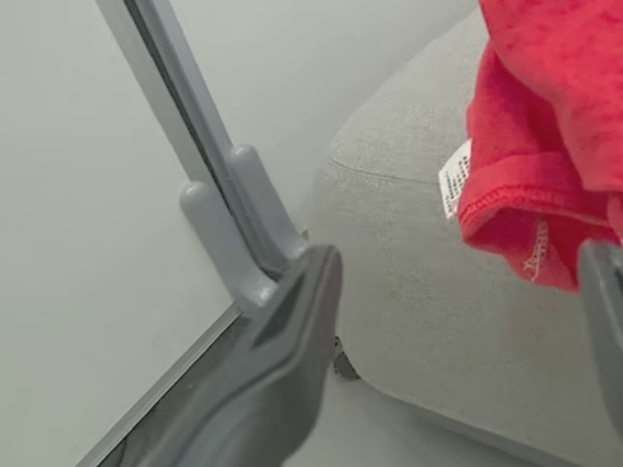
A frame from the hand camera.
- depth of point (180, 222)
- Approximately 74.4 cm.
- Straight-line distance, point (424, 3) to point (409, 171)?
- 67.0 cm or so.
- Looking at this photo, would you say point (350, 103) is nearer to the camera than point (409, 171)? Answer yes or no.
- no
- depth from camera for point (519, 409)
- The depth is 43.7 cm.
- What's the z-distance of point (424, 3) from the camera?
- Close to 99.6 cm.
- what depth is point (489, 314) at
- Looks like 39.8 cm.
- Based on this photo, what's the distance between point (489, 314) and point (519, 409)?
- I'd say 9.1 cm.
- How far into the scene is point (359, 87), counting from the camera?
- Point (359, 87) sits about 91.7 cm away.
